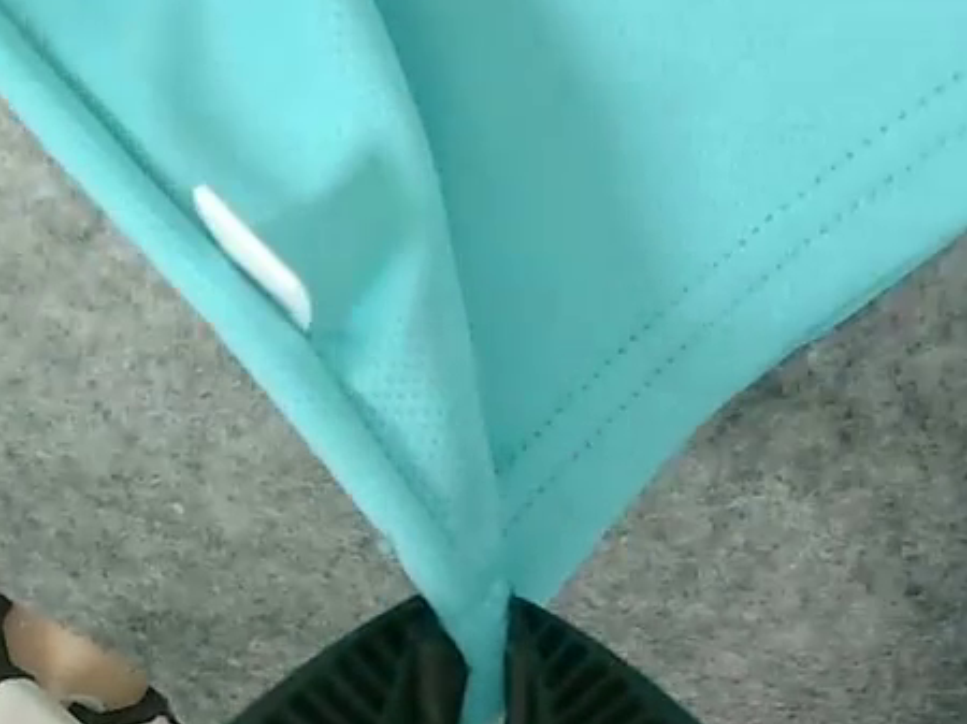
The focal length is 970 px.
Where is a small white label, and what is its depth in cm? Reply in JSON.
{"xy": [252, 254], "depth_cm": 12.8}
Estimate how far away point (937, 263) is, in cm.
14.5
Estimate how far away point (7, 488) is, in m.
0.19
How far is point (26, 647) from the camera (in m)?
0.21
